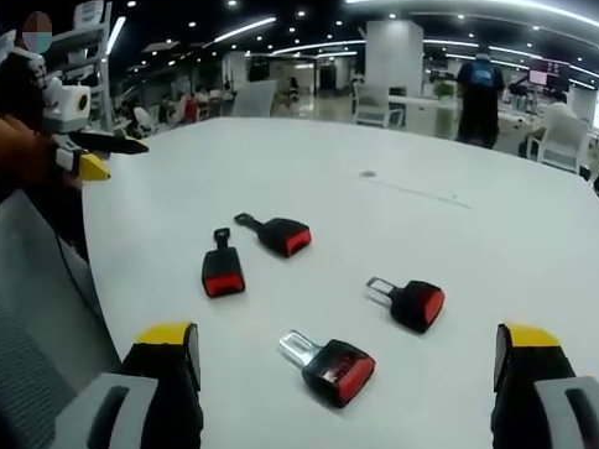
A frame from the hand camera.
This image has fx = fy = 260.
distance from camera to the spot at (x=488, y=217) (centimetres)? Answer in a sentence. Seen from the camera, the spot at (x=488, y=217) lies at a depth of 41.5 centimetres.
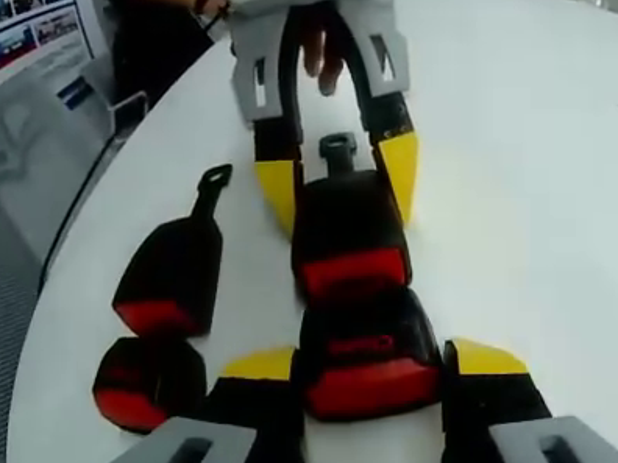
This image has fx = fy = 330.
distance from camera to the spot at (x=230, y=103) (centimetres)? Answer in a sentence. Seen from the camera, the spot at (x=230, y=103) lies at a depth of 39.8 centimetres.
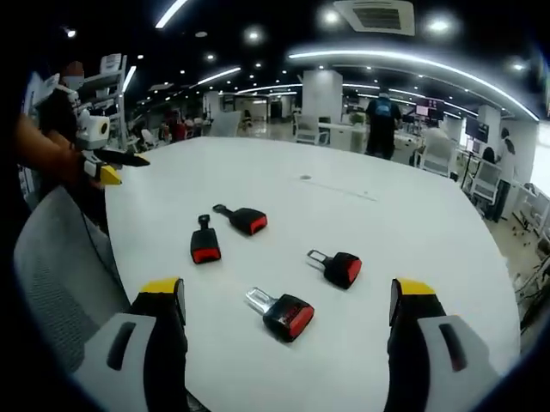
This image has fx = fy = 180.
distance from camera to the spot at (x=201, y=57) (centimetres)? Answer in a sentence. Seen from the camera, the spot at (x=201, y=57) lies at a depth of 346.3 centimetres.
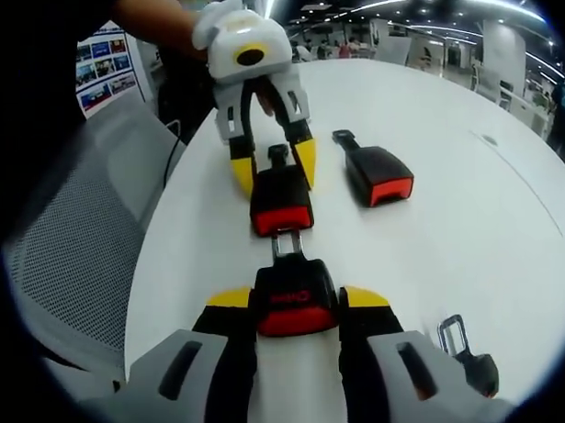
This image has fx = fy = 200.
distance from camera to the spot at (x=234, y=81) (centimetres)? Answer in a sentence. Seen from the camera, the spot at (x=234, y=81) lies at a depth of 15.2 centimetres.
